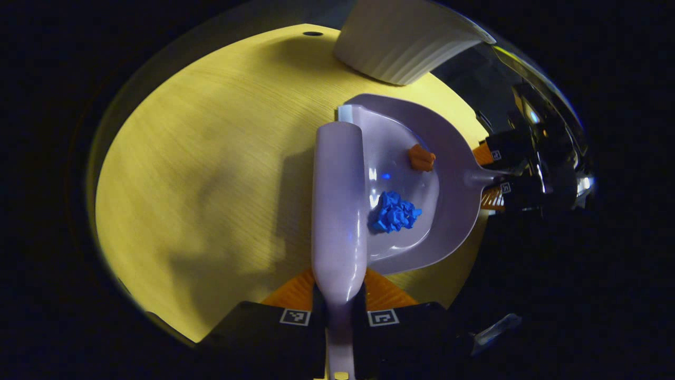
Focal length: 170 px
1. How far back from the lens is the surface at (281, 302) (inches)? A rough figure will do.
3 in
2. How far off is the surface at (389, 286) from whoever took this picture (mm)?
97 mm
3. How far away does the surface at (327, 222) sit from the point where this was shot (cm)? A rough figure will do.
10 cm
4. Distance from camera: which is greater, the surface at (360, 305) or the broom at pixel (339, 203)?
The broom at pixel (339, 203)
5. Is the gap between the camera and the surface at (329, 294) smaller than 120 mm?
Yep
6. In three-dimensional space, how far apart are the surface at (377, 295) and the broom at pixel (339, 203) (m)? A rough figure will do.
0.07 m
